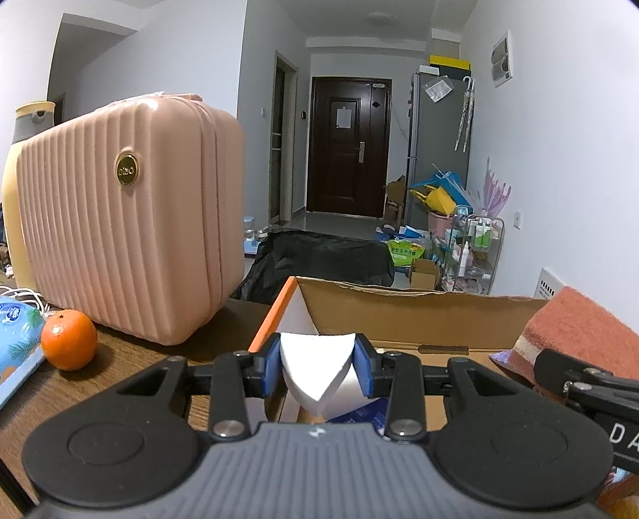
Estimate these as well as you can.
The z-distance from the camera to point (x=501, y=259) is 1.6 meters.
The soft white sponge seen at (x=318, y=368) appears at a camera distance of 0.1 meters.
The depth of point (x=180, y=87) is 2.2 meters.
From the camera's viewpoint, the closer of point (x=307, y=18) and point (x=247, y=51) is point (x=247, y=51).
